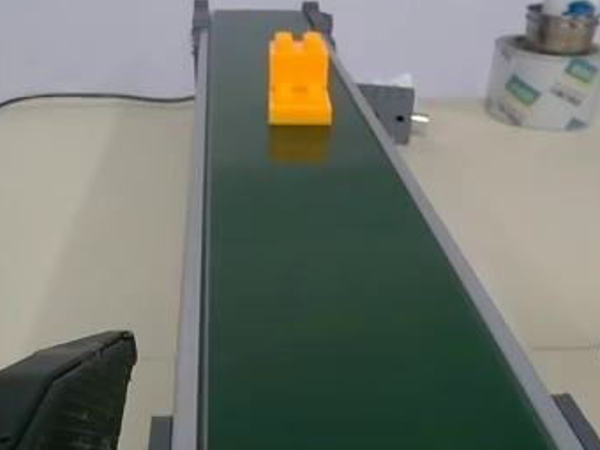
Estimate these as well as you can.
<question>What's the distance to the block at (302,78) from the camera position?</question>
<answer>roughly 35.0 centimetres</answer>
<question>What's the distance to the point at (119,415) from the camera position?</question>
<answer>roughly 9.8 centimetres</answer>
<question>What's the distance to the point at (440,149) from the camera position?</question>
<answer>roughly 53.5 centimetres</answer>
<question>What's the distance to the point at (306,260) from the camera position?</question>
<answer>roughly 22.0 centimetres</answer>
